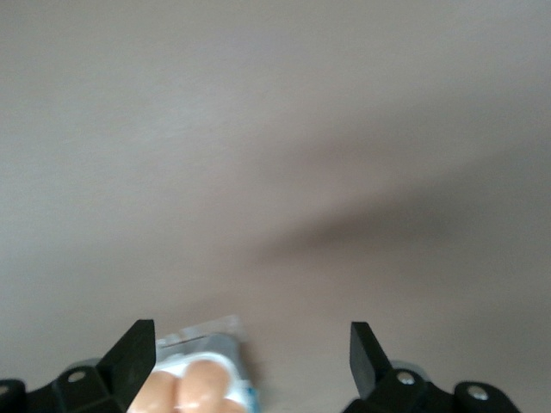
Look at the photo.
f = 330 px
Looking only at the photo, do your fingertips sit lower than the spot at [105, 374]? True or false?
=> false
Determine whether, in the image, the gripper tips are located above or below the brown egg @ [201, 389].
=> above
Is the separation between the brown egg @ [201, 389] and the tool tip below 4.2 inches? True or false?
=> false
